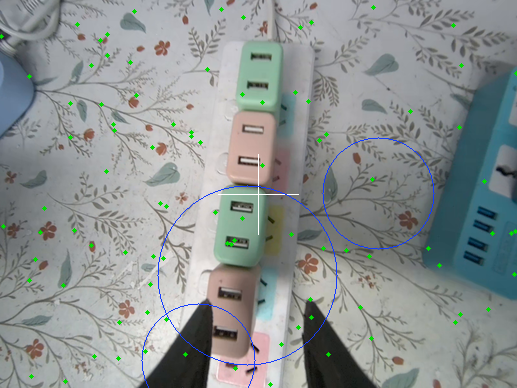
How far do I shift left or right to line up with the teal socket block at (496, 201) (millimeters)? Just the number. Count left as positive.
-168

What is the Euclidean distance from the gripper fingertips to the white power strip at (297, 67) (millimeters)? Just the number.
168

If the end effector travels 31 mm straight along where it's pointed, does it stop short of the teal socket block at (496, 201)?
yes

